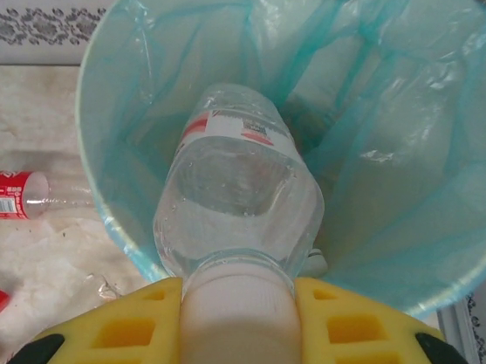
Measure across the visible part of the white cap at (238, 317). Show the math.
Actual size ≈ 2.4 cm
Edges: (181, 317), (297, 317)
Size in the image = 297 - 181 = 116 px
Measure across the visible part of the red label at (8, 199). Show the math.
Actual size ≈ 5.7 cm
Edges: (8, 172), (8, 218)
Size in the image = 218 - 172 = 46 px
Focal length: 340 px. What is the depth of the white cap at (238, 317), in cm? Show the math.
Depth = focal length × actual size / size in the image = 340 × 2.4 / 116 = 7.0 cm
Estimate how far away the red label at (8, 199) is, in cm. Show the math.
Depth = focal length × actual size / size in the image = 340 × 5.7 / 46 = 42.1 cm
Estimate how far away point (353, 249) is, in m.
0.30
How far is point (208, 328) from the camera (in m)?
0.07
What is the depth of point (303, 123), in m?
0.41
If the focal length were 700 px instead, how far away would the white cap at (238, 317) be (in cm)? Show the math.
Depth = focal length × actual size / size in the image = 700 × 2.4 / 116 = 14.5 cm
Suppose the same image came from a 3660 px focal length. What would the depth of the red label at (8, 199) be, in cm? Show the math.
Depth = focal length × actual size / size in the image = 3660 × 5.7 / 46 = 453.5 cm
